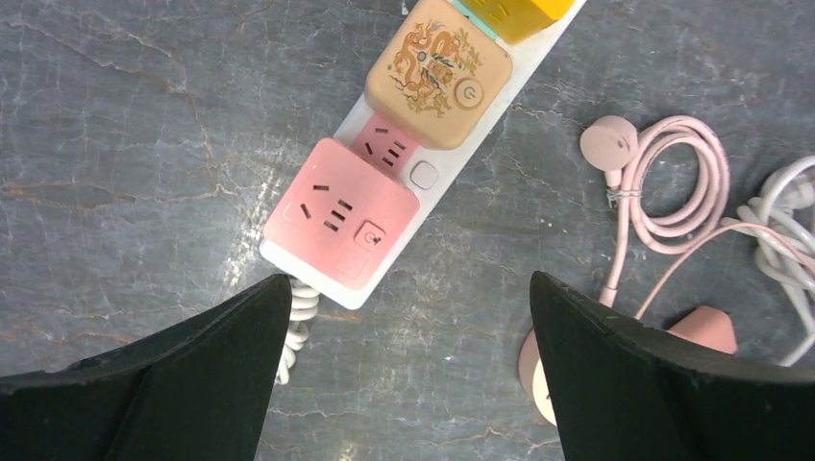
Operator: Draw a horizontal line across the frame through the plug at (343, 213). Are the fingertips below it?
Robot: Yes.
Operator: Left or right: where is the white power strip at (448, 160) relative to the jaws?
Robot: Looks like right.
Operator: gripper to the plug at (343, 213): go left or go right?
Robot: Going by the photo, left.
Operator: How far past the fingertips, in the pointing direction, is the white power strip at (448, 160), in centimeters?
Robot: Approx. 12.3 cm.
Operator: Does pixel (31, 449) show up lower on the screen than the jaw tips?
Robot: Yes.
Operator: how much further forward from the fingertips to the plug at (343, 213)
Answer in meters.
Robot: 0.056 m more.
